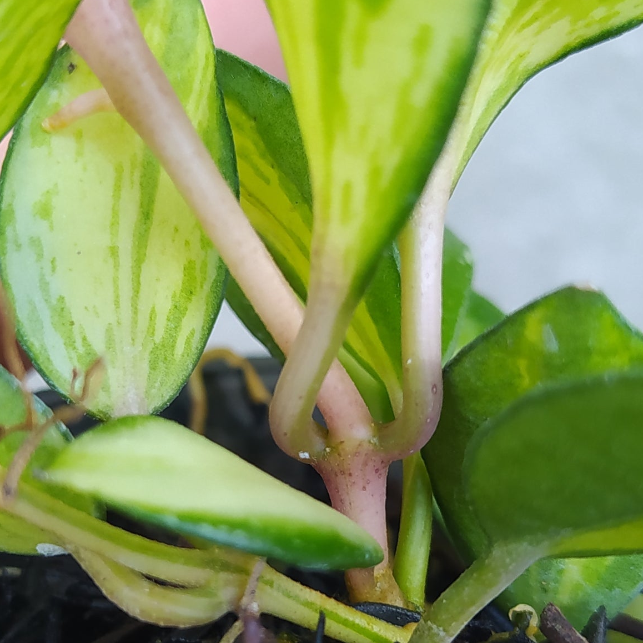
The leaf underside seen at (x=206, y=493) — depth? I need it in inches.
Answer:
~3.3 in
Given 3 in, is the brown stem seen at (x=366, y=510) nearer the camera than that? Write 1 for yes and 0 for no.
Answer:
0
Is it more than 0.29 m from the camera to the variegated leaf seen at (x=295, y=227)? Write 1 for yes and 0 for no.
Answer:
0
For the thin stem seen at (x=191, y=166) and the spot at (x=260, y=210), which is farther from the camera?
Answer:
the spot at (x=260, y=210)
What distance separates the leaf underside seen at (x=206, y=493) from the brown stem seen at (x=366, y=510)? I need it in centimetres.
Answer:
~3.3 cm
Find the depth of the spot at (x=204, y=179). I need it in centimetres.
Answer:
~10.1 cm
